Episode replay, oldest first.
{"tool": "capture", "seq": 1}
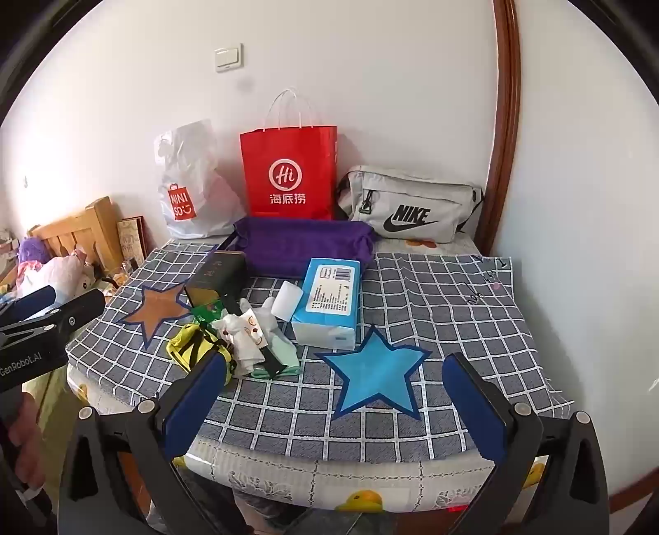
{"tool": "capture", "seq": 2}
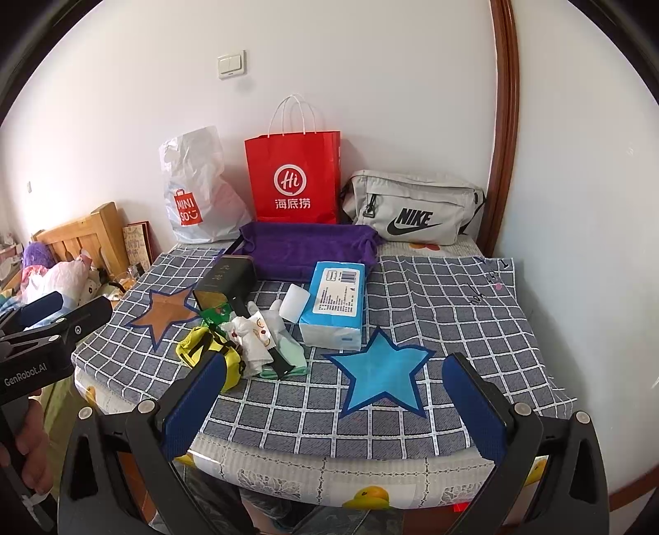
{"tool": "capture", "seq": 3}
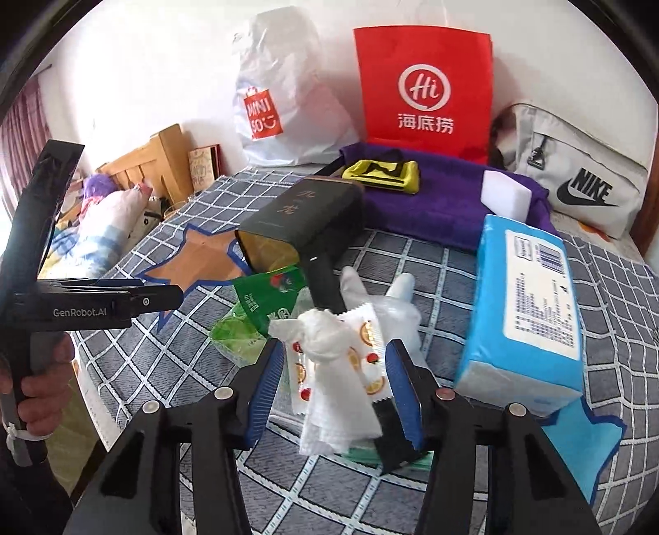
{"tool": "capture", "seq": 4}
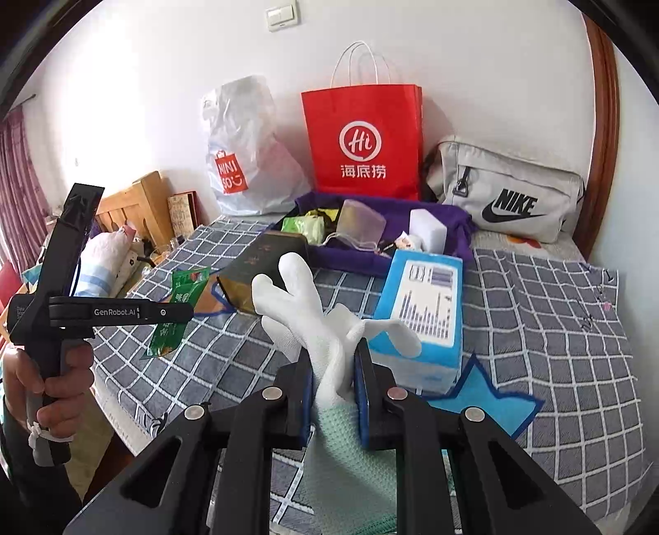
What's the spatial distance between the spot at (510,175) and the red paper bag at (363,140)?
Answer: 11.7 inches.
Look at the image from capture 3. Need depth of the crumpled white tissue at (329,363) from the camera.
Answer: 5.3 inches.
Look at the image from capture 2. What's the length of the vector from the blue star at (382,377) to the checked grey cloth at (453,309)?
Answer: 8.0 inches.
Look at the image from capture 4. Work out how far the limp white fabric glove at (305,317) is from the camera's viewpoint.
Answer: 4.7 inches.
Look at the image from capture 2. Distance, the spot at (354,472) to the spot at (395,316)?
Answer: 10.7 inches.
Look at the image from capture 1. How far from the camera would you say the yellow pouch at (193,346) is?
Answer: 12.3 inches.
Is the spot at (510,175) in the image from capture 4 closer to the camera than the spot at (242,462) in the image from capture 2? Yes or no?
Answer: No.
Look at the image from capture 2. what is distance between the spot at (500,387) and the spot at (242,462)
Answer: 14.6 inches.
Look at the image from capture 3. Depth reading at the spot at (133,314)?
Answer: 4.5 inches.
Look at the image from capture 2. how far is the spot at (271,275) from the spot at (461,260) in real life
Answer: 17.7 inches.
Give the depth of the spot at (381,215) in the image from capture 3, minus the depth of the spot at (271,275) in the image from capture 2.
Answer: -9.4 inches.
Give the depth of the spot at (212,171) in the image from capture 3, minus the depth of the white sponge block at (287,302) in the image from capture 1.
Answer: 15.2 inches.
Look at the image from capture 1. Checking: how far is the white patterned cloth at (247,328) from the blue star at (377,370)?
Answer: 7.7 inches.
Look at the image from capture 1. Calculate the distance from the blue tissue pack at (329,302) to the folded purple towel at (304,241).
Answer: 11.3 inches.
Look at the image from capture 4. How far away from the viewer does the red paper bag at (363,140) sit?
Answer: 17.3 inches.
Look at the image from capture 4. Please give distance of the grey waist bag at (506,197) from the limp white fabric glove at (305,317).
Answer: 18.2 inches.
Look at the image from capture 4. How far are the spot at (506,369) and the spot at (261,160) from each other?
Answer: 21.1 inches.
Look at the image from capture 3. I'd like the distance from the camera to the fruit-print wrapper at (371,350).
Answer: 5.9 inches.
